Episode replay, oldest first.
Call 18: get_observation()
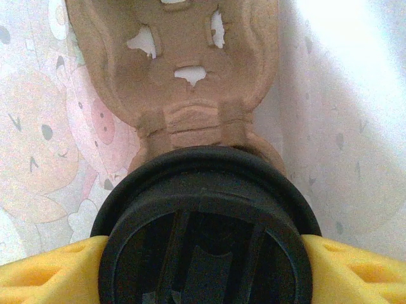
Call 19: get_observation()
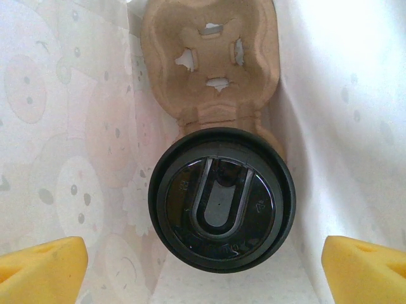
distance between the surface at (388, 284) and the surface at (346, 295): 0.02 m
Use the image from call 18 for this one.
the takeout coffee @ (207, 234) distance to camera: 0.08 m
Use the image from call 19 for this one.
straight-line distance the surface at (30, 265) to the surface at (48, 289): 0.01 m
